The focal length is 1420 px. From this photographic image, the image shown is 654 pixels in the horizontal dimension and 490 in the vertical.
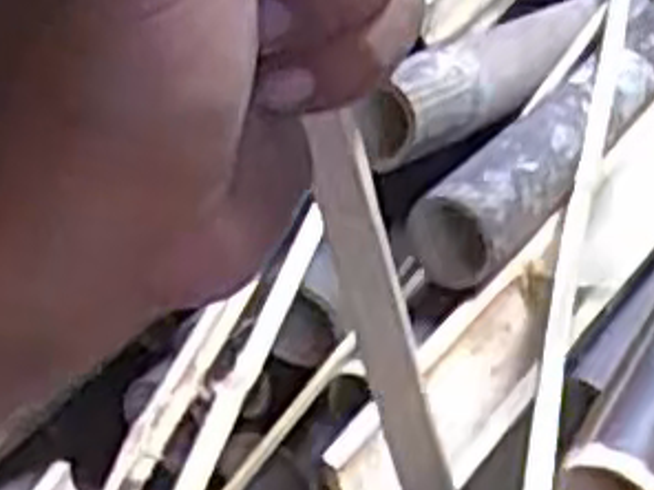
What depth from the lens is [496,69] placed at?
2.935 feet

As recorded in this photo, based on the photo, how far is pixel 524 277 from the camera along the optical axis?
0.841m

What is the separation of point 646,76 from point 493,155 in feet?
0.623

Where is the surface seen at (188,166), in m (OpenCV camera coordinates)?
(-0.025, -0.014, 0.257)

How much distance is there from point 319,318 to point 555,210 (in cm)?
15.8

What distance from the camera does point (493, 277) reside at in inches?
32.18

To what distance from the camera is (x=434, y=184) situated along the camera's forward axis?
832mm

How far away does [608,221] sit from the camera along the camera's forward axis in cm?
86.4

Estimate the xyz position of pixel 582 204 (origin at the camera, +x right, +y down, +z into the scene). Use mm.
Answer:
(156, -25, 870)

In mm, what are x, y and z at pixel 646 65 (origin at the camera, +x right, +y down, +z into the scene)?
(226, -128, 1000)

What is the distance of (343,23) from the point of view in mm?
268

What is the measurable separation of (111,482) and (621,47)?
0.473m

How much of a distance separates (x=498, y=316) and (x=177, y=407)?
196 millimetres

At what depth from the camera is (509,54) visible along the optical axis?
0.922 metres

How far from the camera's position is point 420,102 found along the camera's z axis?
841 mm

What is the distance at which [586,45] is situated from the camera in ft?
3.210
